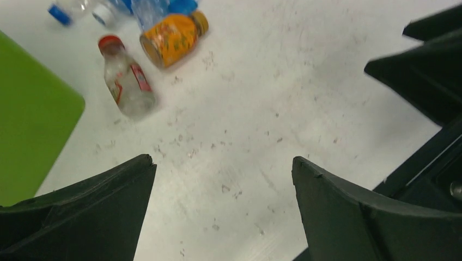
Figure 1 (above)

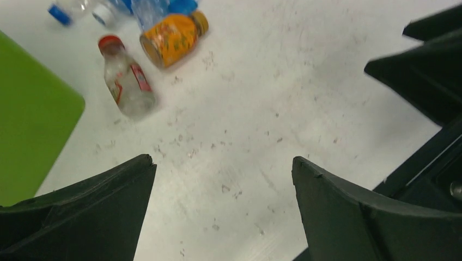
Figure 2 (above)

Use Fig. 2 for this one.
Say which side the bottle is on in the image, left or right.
Left
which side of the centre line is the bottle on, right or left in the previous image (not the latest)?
Left
